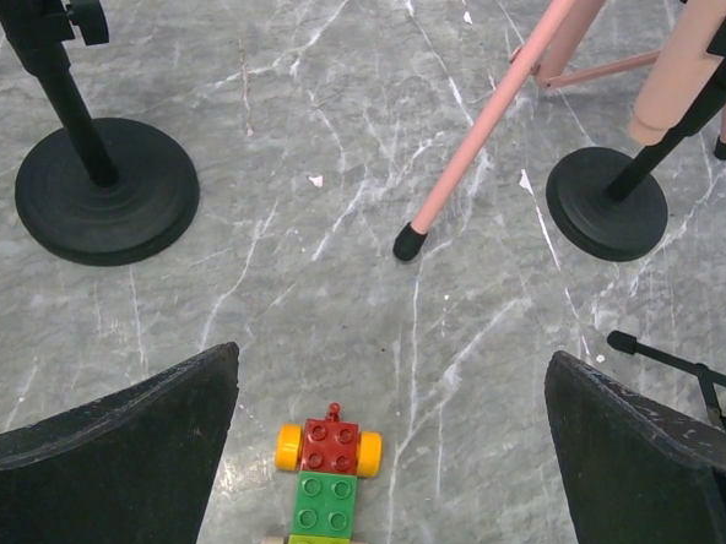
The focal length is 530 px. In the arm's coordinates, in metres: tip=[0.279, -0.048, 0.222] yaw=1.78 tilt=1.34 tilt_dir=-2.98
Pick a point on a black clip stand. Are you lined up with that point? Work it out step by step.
Black clip stand: pixel (108, 189)
Going straight down, the gripper lands at: (338, 458)
Gap right in the image ≈ -0.167 m
Gap up in the image ≈ 0.169 m
Image right, in the arm's axes = (cos(yaw), sin(yaw)) = (cos(1.78), sin(1.78)) = (-0.208, 0.978)
Image up, in the arm's axes = (-sin(yaw), cos(yaw)) = (-0.978, -0.208)
Move = gap right × image right + gap up × image up = -0.167 × (-0.208, 0.978) + 0.169 × (-0.978, -0.208) = (-0.131, -0.198) m
Target = tip + move = (0.279, -0.048) + (-0.131, -0.198) = (0.148, -0.246) m
Distance to move = √((-0.131)² + (-0.198)²) = 0.237 m
Lined up (within 0.02 m)? 0.237 ≥ 0.02, so no
